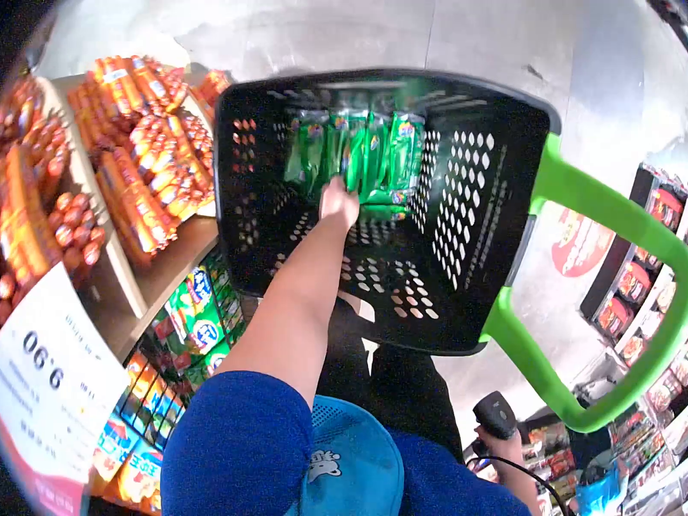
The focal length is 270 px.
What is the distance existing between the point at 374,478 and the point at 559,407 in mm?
216

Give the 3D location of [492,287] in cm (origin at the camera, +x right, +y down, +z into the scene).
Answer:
(20.9, 4.1, 33.2)

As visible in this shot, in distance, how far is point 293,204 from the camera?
2.458 ft

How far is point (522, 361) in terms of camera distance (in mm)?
256

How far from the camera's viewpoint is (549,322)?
1111 mm

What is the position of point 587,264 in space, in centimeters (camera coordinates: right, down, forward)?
(119.9, 1.4, 90.0)

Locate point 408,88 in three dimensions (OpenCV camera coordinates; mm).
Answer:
(140, -399, 516)

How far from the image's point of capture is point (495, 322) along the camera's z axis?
31.4 centimetres

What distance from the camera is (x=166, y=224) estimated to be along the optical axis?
291mm

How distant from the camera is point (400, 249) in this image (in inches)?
25.12

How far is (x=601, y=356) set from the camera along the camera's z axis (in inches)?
51.84

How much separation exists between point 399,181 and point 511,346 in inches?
17.78

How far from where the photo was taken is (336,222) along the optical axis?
0.42 m

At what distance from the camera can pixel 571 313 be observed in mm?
1074
